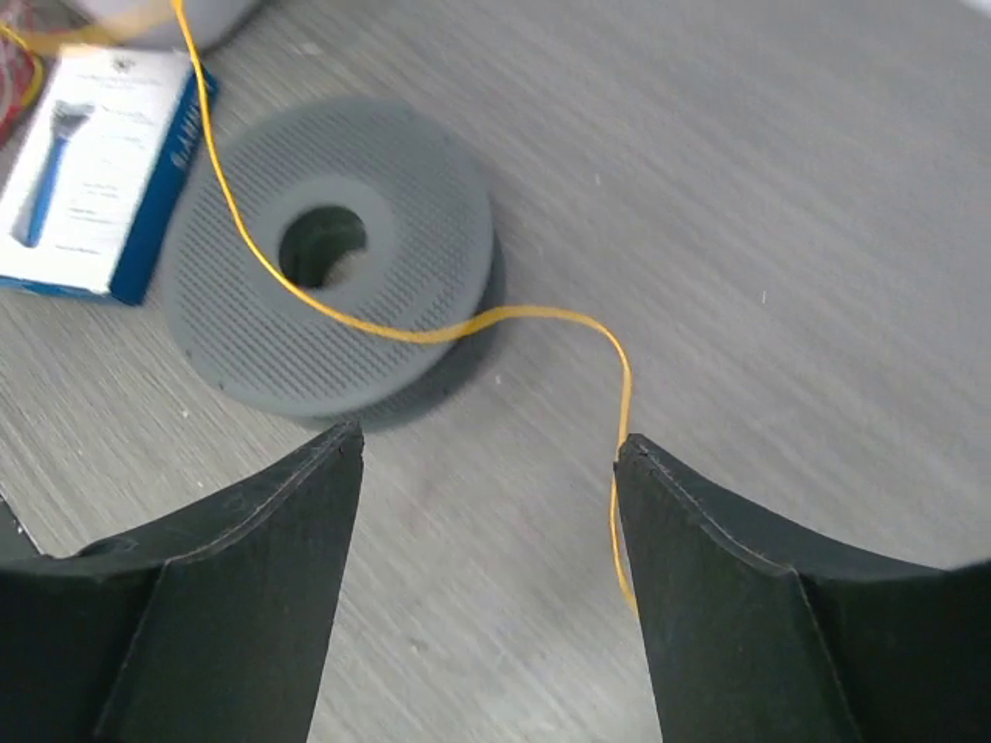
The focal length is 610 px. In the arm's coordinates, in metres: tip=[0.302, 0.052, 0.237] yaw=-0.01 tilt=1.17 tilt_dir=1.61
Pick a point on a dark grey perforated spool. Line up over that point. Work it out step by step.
Dark grey perforated spool: at (369, 161)
Going straight down, the gripper lands at: (531, 508)
Offset right in the picture ~ -0.091 m
Offset up in the picture ~ 0.195 m
Picture right, in the arm's axes = (cos(yaw), sin(yaw)) = (cos(-0.01), sin(-0.01)) = (1.000, -0.010)
Picture up, in the arm's axes = (-sin(yaw), cos(yaw)) = (0.010, 1.000)
Move = offset right * picture right + offset up * picture up = -0.091 * (1.000, -0.010) + 0.195 * (0.010, 1.000) = (-0.089, 0.196) m
Goal = tip + move = (0.302, 0.052) + (-0.089, 0.196) = (0.213, 0.248) m
Distance to move = sqrt((-0.089)**2 + 0.196**2) = 0.215 m
Lined up already (within 0.02 m)? 0.215 >= 0.02, so no
